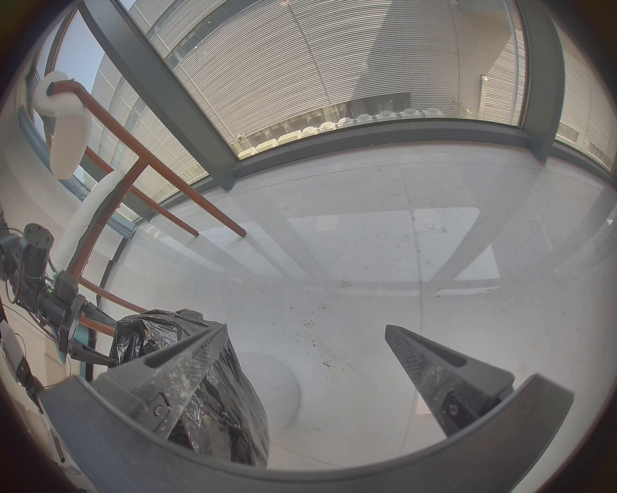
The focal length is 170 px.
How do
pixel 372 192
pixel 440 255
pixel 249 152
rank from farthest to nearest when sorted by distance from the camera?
pixel 249 152 > pixel 372 192 > pixel 440 255

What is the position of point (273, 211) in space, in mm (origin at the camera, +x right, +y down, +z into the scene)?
(-110, -115, 531)

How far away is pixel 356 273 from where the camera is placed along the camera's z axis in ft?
1.10

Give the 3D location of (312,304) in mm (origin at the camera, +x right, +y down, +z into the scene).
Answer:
(11, 122, 342)

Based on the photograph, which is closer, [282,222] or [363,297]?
[363,297]

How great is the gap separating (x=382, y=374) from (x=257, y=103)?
84.5 centimetres

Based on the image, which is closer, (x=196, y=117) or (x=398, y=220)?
(x=398, y=220)

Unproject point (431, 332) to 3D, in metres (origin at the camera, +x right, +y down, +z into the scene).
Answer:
(0.214, 0.148, 0.228)

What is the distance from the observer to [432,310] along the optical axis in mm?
243

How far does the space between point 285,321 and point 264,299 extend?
8.2 cm

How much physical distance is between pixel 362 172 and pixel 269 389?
1.990 feet

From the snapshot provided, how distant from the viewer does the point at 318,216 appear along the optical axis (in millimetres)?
445

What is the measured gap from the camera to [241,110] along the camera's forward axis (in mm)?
504

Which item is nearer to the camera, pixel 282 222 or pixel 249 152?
pixel 282 222

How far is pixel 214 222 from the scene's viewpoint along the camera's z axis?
65.8cm

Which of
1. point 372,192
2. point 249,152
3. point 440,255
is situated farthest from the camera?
point 249,152

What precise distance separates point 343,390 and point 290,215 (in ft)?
1.47

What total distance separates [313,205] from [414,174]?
0.968 feet

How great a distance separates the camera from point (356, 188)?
43.9 cm

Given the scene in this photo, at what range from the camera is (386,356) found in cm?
24.3

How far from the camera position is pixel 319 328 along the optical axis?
314mm

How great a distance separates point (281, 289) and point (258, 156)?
0.60 meters

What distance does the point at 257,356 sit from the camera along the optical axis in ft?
1.10
